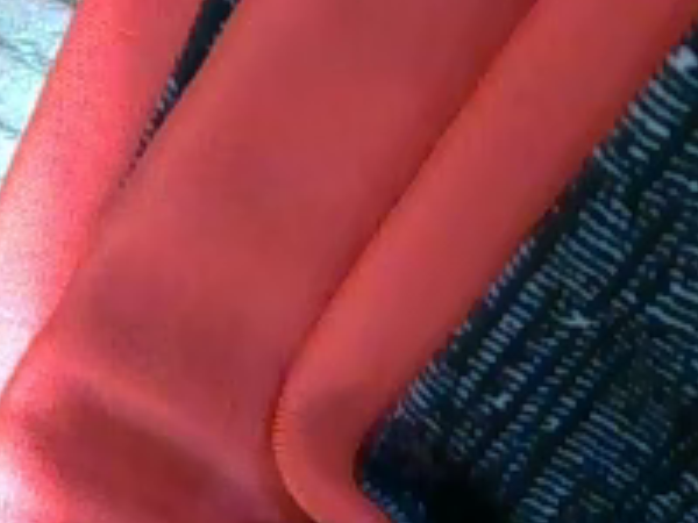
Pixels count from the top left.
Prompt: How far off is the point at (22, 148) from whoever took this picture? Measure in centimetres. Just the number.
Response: 9.2

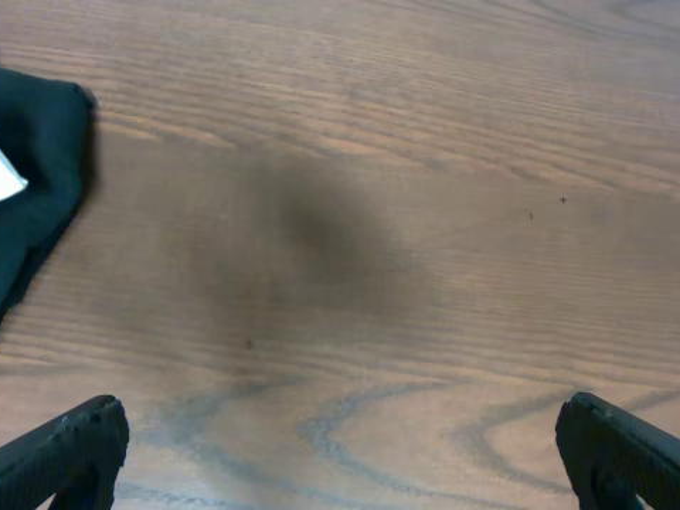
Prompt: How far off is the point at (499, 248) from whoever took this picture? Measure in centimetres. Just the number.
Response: 37.9

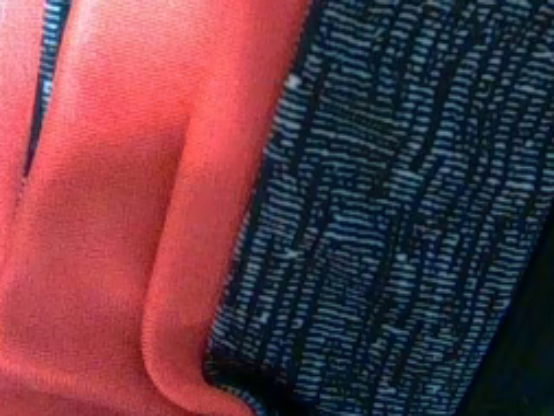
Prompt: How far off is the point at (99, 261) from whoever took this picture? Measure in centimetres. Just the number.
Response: 9.1

